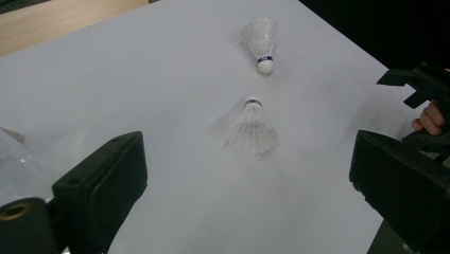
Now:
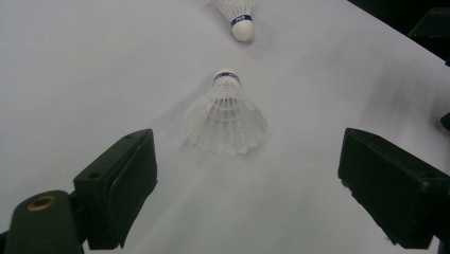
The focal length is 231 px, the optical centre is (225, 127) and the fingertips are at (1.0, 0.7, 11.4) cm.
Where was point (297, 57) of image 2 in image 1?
[303, 86]
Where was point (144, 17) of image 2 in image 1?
[196, 53]
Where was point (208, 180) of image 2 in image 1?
[238, 168]
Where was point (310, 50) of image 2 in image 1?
[313, 81]
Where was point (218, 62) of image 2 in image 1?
[246, 89]
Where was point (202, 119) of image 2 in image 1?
[236, 128]
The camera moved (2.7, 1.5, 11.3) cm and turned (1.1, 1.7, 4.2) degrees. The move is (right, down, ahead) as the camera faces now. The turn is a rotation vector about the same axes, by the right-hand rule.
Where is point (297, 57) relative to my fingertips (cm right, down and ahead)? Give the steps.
In image 1: (303, 86)
Lens distortion: small
Without the rotation = (303, 86) rotated by (-1.1, -1.7, -4.2) degrees = (292, 86)
Disparity in y = 86 - 57 = 29 px
Pixels from centre = 86 - 127 = -41 px
Depth = (focal length * move down - pixels from centre * move ahead) / disparity = (231 * 1.5 - (-41) * 11.3) / 29 = (346.5 - (-463.3)) / 29 = 809.8 / 29 = 27.9 cm
Right of the camera = (x - centre x) * depth / focal length = (297 - 225) * 27.9 / 231 = 8.7 cm
Down from the camera = (y - centre y) * depth / focal length = (57 - 127) * 27.9 / 231 = -8.5 cm
From the fingertips = (right, down, depth) - fingertips = (8.7, -8.5, 27.9) - (1.0, 0.7, 11.4) = (7.7, -9.2, 16.5) cm
Between the fingers? no
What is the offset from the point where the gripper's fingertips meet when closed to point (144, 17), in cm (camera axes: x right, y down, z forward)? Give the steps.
In image 1: (196, 53)
Lens distortion: small
Without the rotation = (196, 53) rotated by (-1.1, -1.7, -4.2) degrees = (184, 60)
Disparity in y = 60 - 17 = 43 px
Pixels from centre = 60 - 127 = -67 px
Depth = (focal length * move down - pixels from centre * move ahead) / disparity = (231 * 1.5 - (-67) * 11.3) / 43 = (346.5 - (-757.1)) / 43 = 1103.6 / 43 = 25.7 cm
Right of the camera = (x - centre x) * depth / focal length = (144 - 225) * 25.7 / 231 = -9.0 cm
Down from the camera = (y - centre y) * depth / focal length = (17 - 127) * 25.7 / 231 = -12.2 cm
From the fingertips = (right, down, depth) - fingertips = (-9.0, -12.2, 25.7) - (1.0, 0.7, 11.4) = (-10.0, -12.9, 14.3) cm
Between the fingers? no
